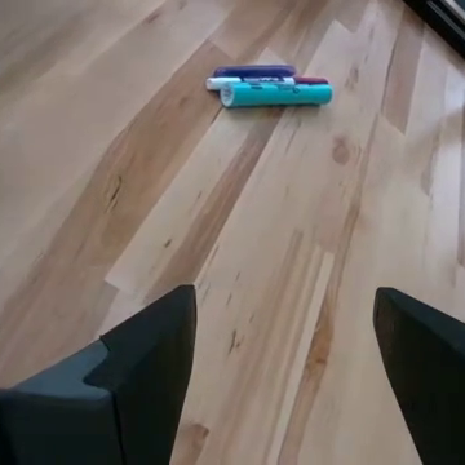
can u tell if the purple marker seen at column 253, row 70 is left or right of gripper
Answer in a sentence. I'd say left.
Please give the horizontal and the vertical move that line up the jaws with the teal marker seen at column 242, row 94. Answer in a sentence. Translate 0.020 meters to the left and 0.048 meters up.
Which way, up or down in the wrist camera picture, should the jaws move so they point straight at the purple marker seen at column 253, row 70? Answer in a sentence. Go up.
